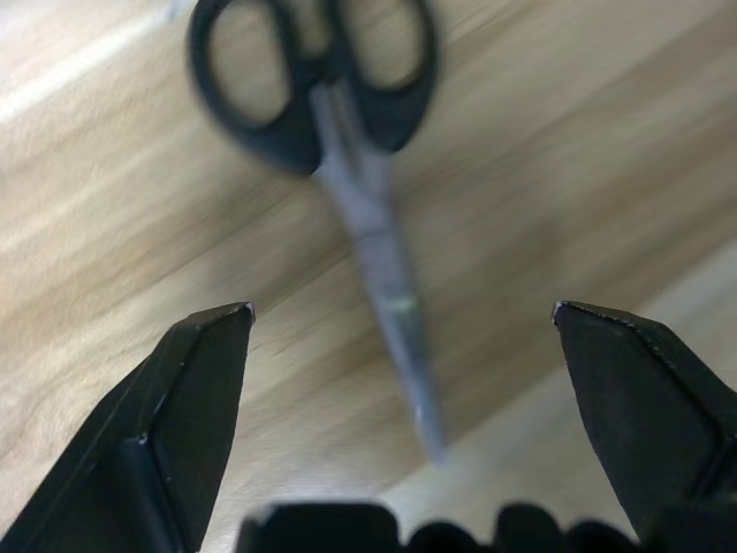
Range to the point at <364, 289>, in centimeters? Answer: About 11.9cm
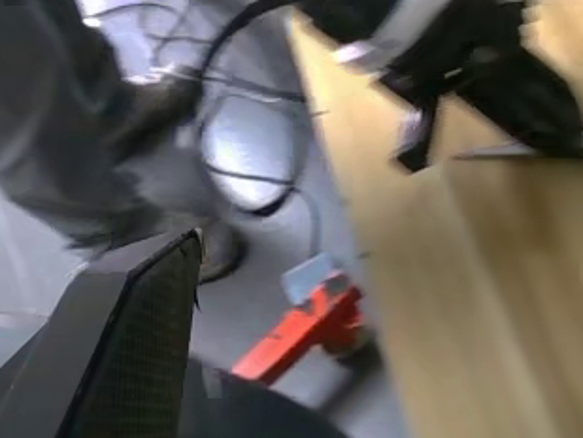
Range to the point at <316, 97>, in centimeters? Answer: About 42.2cm
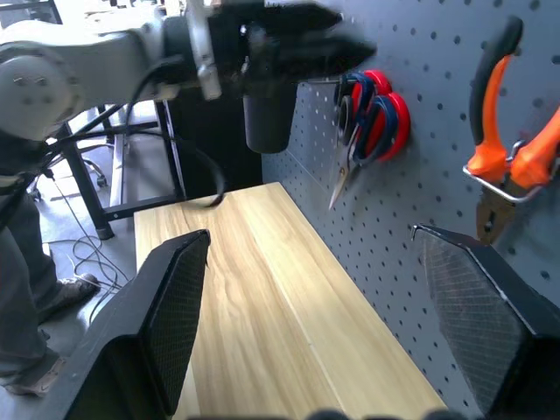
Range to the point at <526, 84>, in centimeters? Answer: About 19.9cm
